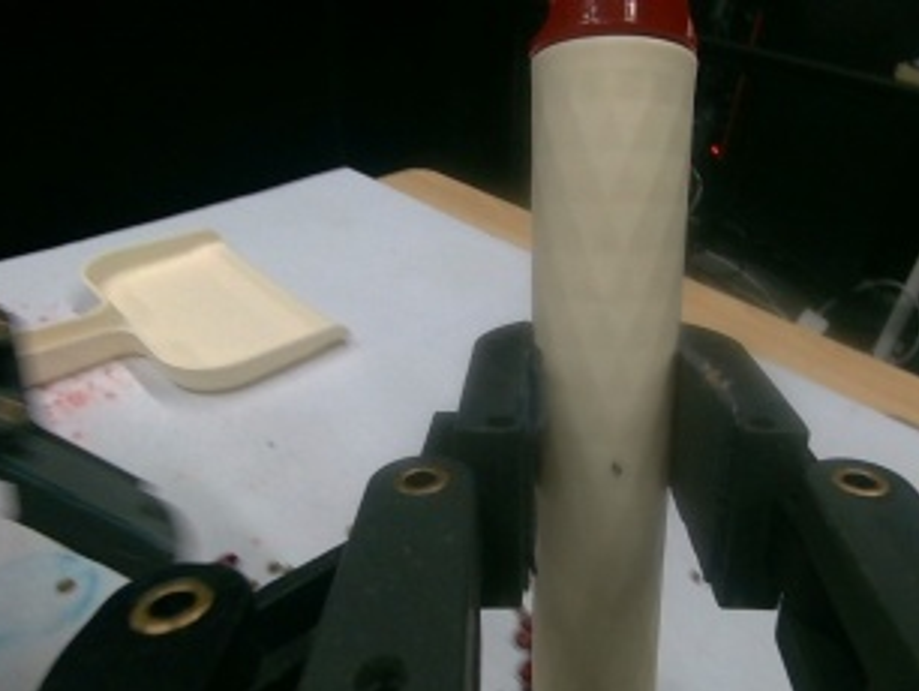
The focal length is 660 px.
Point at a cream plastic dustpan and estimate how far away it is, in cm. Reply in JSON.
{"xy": [193, 310], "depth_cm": 42.7}
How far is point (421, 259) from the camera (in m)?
0.52
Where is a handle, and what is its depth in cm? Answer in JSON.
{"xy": [70, 347], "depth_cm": 36.1}
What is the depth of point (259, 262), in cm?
48.7
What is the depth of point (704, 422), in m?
0.09
